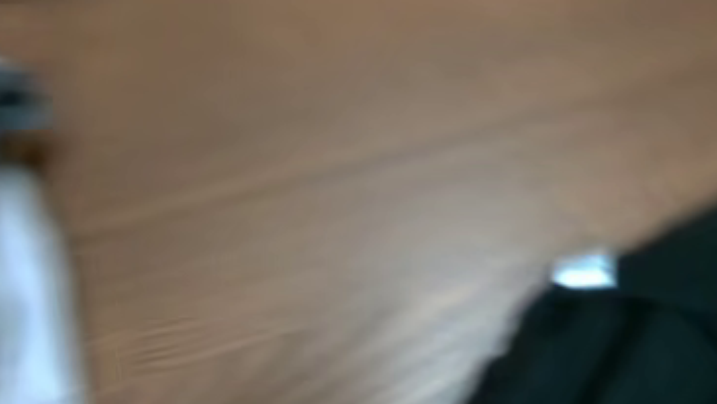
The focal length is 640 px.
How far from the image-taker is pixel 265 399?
0.338 metres

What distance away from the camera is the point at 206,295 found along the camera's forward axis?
35.8 centimetres

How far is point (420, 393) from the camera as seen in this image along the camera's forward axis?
1.101ft

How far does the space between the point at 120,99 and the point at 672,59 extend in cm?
34.8

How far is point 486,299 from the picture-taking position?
35.2 centimetres

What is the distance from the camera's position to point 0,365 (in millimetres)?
316

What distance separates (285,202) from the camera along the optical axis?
0.375 metres

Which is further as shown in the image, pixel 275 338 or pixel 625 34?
pixel 625 34

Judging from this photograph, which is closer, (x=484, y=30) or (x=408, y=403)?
(x=408, y=403)

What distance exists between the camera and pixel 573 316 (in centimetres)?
34.2

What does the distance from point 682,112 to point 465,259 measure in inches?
6.83

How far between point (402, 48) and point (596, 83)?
12.6 cm

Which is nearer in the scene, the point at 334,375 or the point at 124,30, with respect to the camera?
the point at 334,375

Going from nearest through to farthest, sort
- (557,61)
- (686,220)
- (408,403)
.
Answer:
(408,403)
(686,220)
(557,61)

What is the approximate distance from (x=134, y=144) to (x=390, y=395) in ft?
0.681

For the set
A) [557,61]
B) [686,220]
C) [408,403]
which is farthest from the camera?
[557,61]

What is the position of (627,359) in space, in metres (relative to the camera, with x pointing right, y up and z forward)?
(0.147, -0.086, 0.329)

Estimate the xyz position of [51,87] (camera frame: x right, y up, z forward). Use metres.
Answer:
(-0.180, 0.068, 0.404)

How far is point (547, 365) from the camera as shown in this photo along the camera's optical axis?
33.4 centimetres

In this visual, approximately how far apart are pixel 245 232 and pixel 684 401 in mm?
262

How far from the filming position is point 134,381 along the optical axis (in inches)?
13.53

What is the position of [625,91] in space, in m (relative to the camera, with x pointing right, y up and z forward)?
(0.171, 0.071, 0.394)
